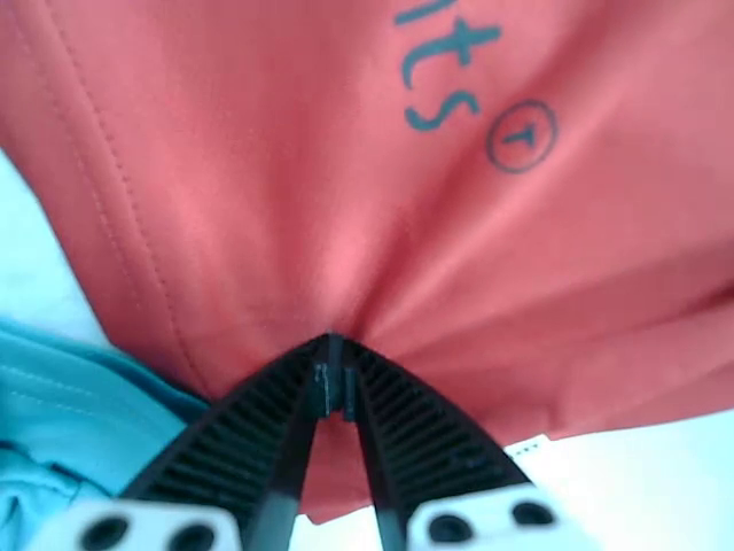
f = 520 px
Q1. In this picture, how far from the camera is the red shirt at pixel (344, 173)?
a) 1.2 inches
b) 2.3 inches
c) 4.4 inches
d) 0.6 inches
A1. c

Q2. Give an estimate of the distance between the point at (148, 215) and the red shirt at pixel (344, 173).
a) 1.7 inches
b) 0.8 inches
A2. a

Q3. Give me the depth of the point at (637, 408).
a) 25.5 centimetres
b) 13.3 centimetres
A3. b

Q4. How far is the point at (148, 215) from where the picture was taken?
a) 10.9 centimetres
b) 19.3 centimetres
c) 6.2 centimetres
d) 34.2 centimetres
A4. a

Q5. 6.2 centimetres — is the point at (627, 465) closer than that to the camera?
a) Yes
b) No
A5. b

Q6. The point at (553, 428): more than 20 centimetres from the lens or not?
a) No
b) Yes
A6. a

